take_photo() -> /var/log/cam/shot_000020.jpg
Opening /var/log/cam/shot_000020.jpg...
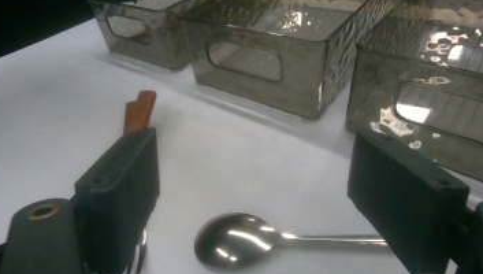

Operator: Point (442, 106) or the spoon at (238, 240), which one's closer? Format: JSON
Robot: {"result": "spoon at (238, 240)"}
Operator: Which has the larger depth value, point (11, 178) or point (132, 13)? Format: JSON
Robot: {"result": "point (132, 13)"}
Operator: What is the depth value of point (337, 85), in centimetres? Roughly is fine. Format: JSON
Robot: {"result_cm": 28}
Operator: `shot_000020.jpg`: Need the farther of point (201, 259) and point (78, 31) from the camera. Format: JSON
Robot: {"result": "point (78, 31)"}
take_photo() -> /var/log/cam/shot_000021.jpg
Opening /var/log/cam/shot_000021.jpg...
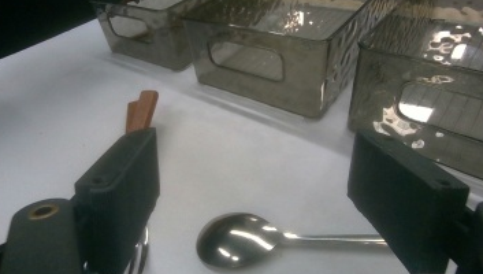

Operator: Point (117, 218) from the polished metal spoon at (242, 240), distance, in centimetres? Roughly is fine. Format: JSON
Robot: {"result_cm": 14}
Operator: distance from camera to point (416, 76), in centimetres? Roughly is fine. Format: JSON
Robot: {"result_cm": 19}
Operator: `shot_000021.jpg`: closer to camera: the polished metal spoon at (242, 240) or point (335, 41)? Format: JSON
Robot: {"result": "polished metal spoon at (242, 240)"}
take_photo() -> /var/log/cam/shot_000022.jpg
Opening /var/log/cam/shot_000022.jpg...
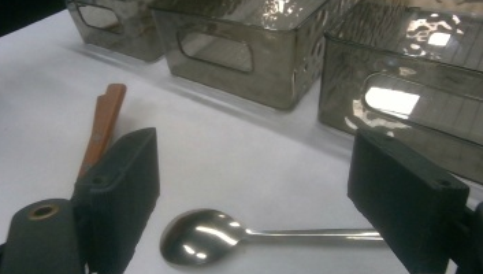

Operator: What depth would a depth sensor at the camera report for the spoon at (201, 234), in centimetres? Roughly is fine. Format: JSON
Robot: {"result_cm": 19}
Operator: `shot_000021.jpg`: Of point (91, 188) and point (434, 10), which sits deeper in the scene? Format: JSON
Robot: {"result": "point (434, 10)"}
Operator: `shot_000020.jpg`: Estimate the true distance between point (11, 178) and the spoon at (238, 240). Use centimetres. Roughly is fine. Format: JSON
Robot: {"result_cm": 21}
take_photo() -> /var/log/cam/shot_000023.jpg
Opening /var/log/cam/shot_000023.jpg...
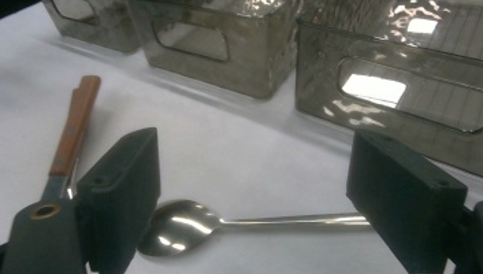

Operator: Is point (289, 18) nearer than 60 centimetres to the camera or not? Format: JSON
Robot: {"result": true}
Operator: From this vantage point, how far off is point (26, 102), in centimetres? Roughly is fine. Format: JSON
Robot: {"result_cm": 29}
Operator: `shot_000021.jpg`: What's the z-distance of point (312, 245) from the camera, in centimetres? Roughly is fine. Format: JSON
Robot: {"result_cm": 19}
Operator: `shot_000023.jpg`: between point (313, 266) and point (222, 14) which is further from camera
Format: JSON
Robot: {"result": "point (222, 14)"}
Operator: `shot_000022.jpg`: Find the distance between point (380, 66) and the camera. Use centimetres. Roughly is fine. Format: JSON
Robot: {"result_cm": 18}
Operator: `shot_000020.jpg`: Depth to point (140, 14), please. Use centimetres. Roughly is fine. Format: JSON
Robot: {"result_cm": 33}
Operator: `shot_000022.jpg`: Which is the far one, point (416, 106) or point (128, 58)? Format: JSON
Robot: {"result": "point (128, 58)"}
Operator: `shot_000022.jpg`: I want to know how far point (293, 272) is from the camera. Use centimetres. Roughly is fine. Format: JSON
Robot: {"result_cm": 17}
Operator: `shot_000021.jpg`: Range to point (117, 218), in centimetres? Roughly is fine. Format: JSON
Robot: {"result_cm": 7}
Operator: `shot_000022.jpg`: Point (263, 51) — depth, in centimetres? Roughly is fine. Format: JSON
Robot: {"result_cm": 23}
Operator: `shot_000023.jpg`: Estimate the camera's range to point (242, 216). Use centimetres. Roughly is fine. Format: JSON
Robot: {"result_cm": 19}
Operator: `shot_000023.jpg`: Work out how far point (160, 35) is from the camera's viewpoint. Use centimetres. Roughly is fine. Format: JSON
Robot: {"result_cm": 28}
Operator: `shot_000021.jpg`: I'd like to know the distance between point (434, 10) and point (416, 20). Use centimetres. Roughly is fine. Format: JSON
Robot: {"result_cm": 9}
